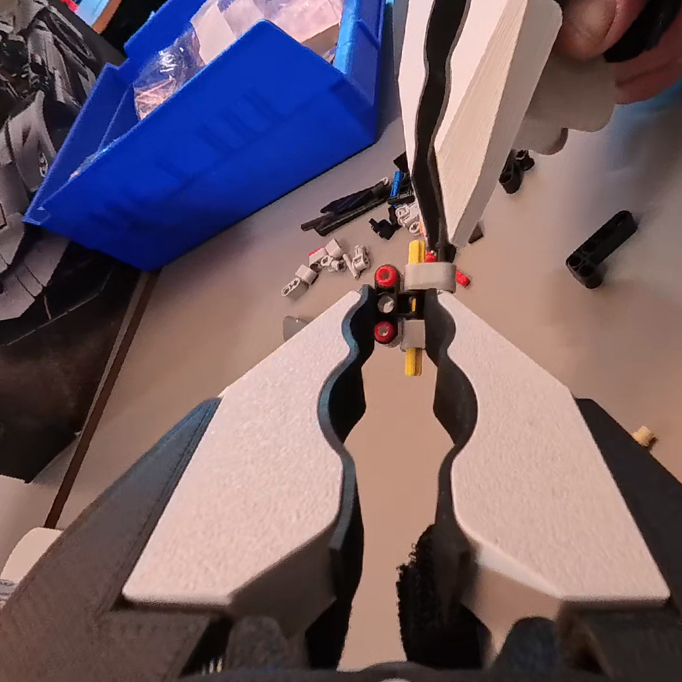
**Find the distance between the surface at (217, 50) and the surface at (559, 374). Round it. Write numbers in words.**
Forty-three centimetres

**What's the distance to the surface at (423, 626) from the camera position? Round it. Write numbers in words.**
Eighteen centimetres

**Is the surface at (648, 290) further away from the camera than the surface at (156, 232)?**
Nope

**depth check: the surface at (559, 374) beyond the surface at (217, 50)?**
Nope

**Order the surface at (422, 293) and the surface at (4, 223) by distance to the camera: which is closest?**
The surface at (422, 293)

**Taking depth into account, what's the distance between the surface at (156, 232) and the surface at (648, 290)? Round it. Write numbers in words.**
Thirty-eight centimetres

